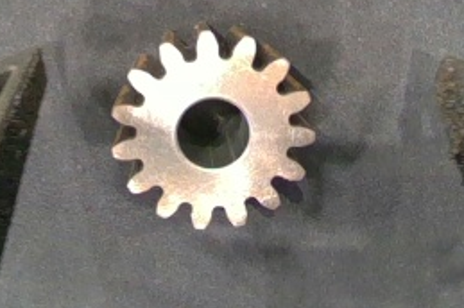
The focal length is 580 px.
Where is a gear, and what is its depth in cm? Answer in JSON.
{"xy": [210, 120], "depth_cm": 13.5}
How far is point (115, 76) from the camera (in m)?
0.14
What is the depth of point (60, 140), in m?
0.14
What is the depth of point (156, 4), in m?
0.14
